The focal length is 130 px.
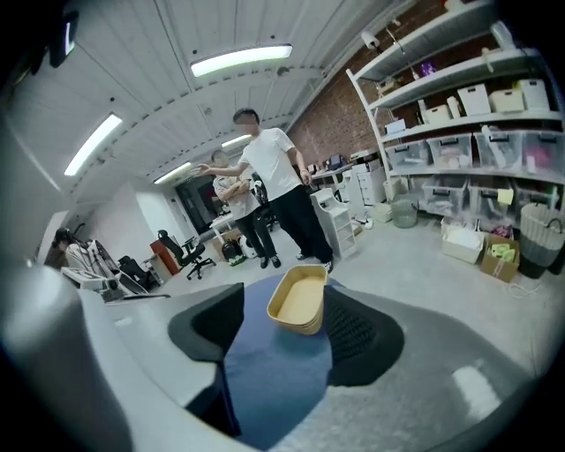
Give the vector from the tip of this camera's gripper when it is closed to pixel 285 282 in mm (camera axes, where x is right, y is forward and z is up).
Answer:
(12, 244, -114)

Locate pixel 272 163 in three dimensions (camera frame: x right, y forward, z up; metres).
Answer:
(-0.096, 1.096, 0.493)

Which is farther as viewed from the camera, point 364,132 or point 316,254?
point 364,132

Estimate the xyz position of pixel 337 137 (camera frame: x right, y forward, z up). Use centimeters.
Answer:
(114.3, 246.5, 177.9)

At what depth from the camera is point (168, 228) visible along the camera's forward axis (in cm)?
322.1

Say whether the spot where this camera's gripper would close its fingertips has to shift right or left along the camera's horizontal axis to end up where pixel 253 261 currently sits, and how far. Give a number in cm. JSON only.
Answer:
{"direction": "left", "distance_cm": 44.4}

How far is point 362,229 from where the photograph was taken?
1.58 meters

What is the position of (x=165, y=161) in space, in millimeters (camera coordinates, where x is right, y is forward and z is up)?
(-3183, 2755, 1627)

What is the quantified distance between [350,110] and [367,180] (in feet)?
4.43

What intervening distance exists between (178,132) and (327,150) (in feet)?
11.04

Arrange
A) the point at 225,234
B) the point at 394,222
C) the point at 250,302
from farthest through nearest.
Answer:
the point at 225,234, the point at 394,222, the point at 250,302

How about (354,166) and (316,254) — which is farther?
(354,166)

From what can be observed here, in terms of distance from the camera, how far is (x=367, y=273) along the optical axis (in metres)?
0.99

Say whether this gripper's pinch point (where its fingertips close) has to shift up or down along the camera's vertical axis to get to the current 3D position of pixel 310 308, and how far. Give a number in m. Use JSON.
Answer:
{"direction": "down", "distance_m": 0.154}

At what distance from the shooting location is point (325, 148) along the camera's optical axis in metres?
2.97

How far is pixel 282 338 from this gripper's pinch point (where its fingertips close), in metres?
0.25

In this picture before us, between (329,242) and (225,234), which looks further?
(225,234)

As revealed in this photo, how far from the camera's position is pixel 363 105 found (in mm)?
1592

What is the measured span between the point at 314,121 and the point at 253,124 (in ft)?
8.39

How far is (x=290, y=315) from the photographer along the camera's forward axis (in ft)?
0.92

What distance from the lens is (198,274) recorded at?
210.2 centimetres

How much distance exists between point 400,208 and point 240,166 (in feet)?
5.70

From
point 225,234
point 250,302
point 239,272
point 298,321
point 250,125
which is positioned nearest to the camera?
point 298,321

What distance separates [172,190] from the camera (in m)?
4.11

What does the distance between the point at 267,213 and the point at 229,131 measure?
8.336ft

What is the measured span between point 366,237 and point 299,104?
12.382ft

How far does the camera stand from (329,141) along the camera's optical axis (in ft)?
8.96
